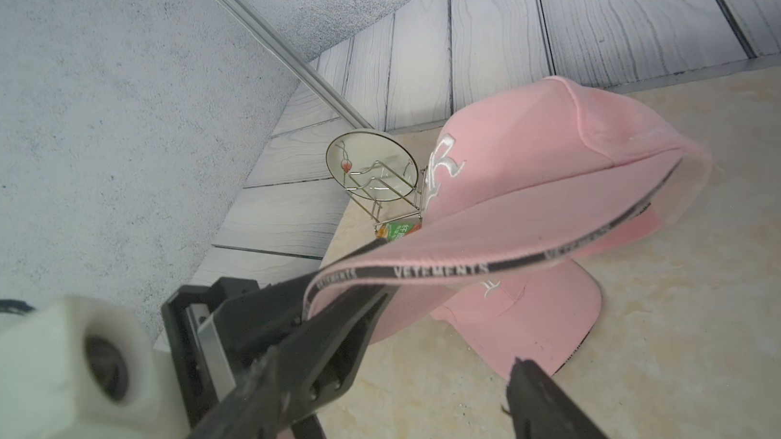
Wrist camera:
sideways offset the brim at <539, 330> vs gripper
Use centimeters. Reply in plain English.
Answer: The sideways correction needed to align the end effector with the brim at <539, 330> is 16.7cm to the right.
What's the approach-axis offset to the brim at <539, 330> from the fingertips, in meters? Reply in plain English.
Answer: Looking down the gripper's axis, the fingertips are behind the brim at <539, 330> by 0.209m.
